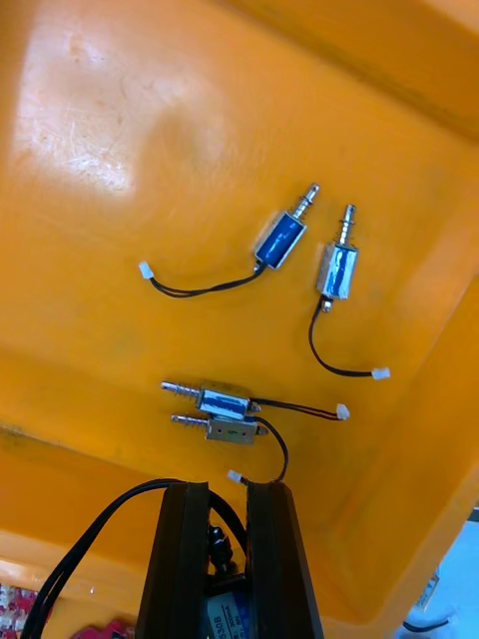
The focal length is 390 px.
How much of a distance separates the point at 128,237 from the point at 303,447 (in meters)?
0.18

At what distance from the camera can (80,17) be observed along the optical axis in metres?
0.19

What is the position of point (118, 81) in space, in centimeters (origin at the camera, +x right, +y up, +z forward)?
(-5.8, 11.8, 20.0)

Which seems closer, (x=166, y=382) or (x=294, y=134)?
(x=294, y=134)

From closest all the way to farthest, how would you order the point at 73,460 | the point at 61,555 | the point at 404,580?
the point at 61,555 → the point at 404,580 → the point at 73,460

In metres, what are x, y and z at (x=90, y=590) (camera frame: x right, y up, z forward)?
(-0.071, -0.142, 0.197)

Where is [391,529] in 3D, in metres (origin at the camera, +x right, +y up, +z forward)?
(0.096, -0.131, 0.231)

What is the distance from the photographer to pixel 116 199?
8.43 inches

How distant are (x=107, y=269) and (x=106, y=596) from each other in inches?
6.76

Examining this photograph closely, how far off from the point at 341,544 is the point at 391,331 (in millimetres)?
149

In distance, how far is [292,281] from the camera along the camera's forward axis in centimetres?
23.4

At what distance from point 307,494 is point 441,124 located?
248 millimetres

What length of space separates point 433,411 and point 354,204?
133 millimetres

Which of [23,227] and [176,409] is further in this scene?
[176,409]

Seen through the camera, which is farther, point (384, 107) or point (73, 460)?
point (73, 460)

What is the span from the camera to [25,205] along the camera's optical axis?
0.21m

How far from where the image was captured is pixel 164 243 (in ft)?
0.73

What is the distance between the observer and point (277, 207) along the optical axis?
0.22 metres

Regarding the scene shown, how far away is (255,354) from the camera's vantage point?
0.24m

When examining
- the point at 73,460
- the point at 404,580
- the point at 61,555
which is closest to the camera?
the point at 61,555

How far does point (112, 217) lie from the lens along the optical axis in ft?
0.71

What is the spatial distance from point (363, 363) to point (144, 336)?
139mm

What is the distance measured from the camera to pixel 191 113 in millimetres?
207
